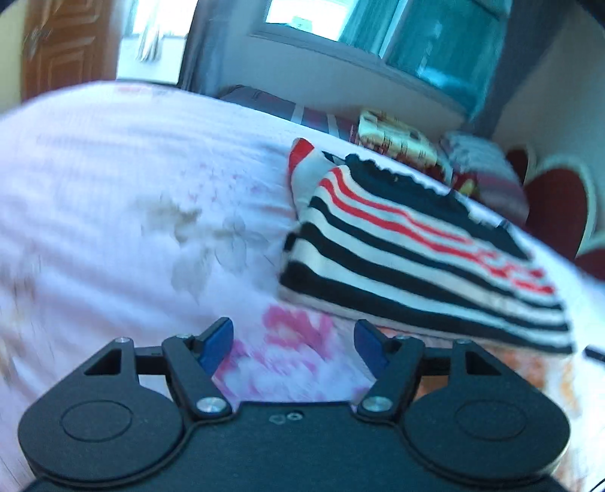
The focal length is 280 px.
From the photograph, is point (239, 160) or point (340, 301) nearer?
point (340, 301)

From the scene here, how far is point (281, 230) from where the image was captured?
0.227m

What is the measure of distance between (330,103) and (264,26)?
65.8 centimetres

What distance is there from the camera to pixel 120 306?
0.445ft

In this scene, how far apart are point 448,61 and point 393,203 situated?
187.3 centimetres

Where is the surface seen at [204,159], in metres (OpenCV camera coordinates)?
(-0.094, -0.101, 0.268)

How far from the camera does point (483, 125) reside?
1439mm

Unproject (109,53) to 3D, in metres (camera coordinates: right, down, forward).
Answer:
(-1.339, -1.464, 1.266)

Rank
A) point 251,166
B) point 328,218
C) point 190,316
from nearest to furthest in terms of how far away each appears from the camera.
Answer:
1. point 190,316
2. point 328,218
3. point 251,166

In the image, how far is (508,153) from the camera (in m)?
1.488

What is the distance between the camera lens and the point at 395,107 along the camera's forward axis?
152.1cm

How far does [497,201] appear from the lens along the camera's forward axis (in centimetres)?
114.7

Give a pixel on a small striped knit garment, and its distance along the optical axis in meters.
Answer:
[424,261], 0.251 meters

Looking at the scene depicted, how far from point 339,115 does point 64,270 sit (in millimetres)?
1759

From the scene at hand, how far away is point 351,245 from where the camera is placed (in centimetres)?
22.3

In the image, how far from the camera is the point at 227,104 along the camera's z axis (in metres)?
0.423

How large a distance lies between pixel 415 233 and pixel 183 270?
23.0 cm

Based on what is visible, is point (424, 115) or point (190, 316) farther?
point (424, 115)
